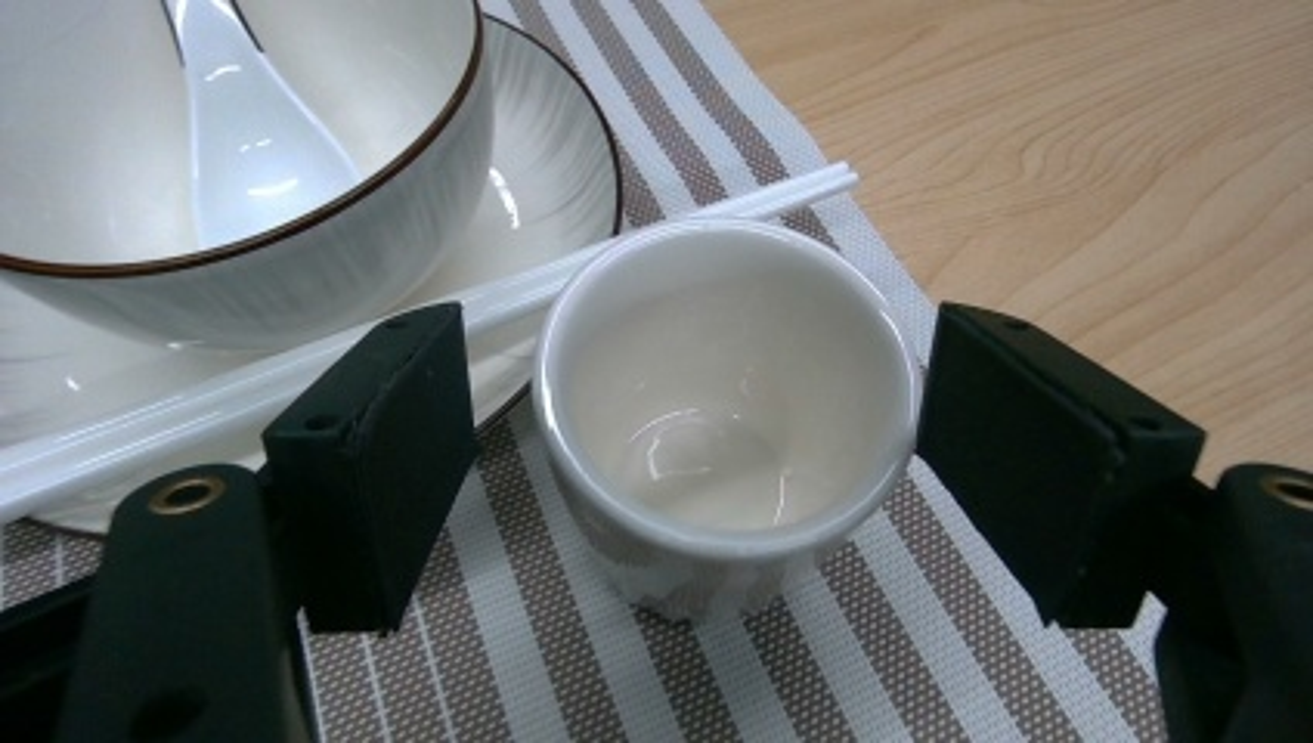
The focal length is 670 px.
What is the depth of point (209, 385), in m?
0.14
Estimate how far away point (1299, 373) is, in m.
0.19
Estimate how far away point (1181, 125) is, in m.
0.24
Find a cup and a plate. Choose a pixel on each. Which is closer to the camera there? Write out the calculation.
Cup: at (726, 373), depth ≈ 14.3 cm
Plate: at (78, 373), depth ≈ 17.7 cm
Compare the depths: 14.3 < 17.7
Answer: cup
